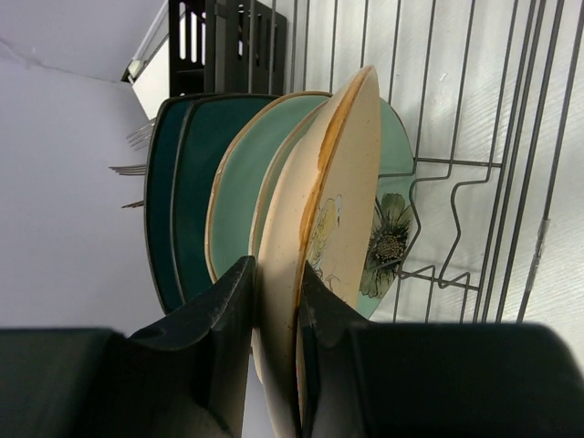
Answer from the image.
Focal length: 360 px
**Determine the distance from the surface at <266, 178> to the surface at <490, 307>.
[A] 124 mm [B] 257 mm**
B

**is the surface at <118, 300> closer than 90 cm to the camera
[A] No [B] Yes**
B

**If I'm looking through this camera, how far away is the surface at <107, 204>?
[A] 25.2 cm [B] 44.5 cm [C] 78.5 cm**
B

